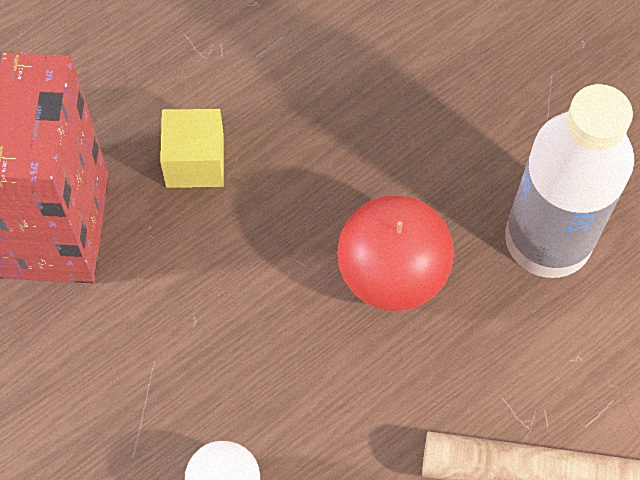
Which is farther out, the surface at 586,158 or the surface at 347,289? the surface at 347,289
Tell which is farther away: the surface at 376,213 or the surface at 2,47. the surface at 2,47
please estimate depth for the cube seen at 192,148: 75.2 centimetres
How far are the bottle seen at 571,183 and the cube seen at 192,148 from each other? 22.4 centimetres
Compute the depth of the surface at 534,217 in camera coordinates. 70.3 centimetres
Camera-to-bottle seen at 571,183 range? 65.7 centimetres
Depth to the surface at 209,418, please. 72.2 centimetres
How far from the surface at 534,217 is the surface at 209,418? 21.1 centimetres
